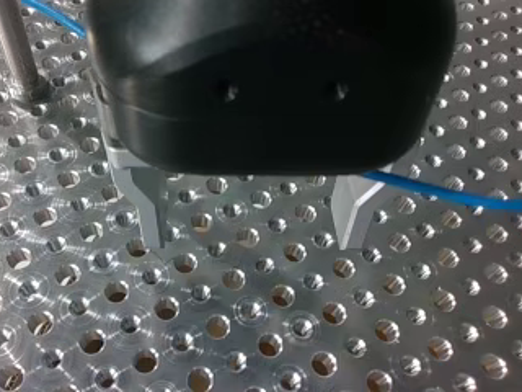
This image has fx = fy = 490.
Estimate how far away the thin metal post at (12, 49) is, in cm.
20.0
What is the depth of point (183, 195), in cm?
21.4
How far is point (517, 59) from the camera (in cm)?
27.7
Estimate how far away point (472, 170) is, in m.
0.234
